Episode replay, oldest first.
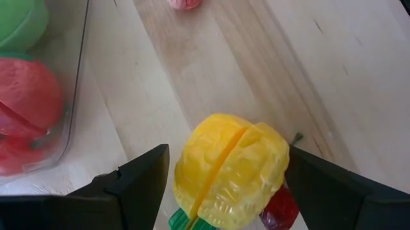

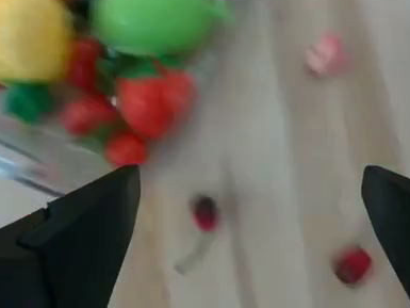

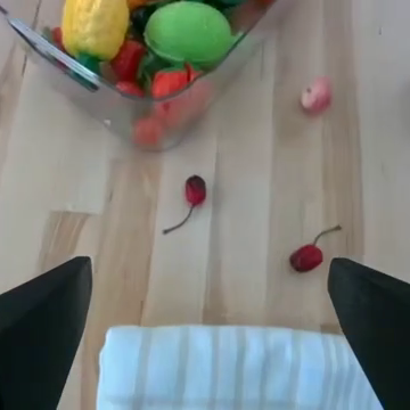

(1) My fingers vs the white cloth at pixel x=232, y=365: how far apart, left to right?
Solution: Just about 1.0 inches right.
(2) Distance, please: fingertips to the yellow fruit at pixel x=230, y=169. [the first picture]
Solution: It's 0.9 inches.
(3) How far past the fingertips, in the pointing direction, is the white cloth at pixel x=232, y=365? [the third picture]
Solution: 4.0 inches.
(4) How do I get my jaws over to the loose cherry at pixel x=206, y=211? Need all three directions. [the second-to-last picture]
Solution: You'd move 0.8 inches left, 2.8 inches down and 3.3 inches forward.
